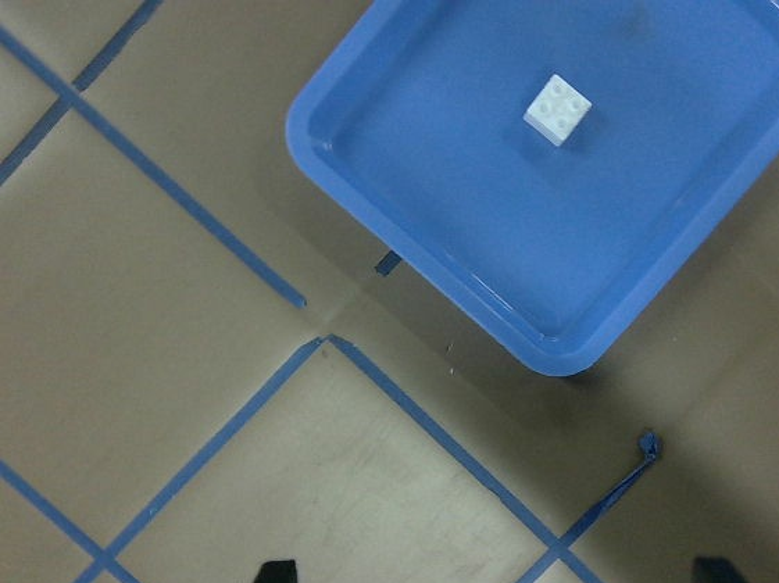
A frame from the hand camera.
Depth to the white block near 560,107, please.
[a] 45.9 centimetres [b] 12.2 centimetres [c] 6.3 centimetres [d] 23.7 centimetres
[a]

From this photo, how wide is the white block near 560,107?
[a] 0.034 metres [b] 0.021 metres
[a]

